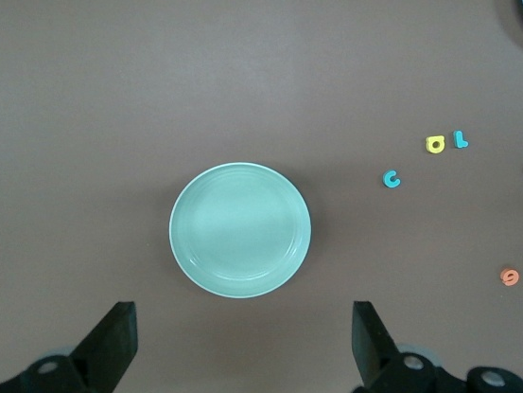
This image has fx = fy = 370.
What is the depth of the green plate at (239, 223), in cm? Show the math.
Real span ≈ 19.8 cm
Edges: (169, 230), (310, 230)
Span in the image = 310 − 169 = 141 px
Depth = focal length × real span ÷ span in the image = 370 × 19.8 ÷ 141 = 52.0 cm
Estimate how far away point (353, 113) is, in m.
0.52
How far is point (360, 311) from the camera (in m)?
0.14
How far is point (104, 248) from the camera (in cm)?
53.0
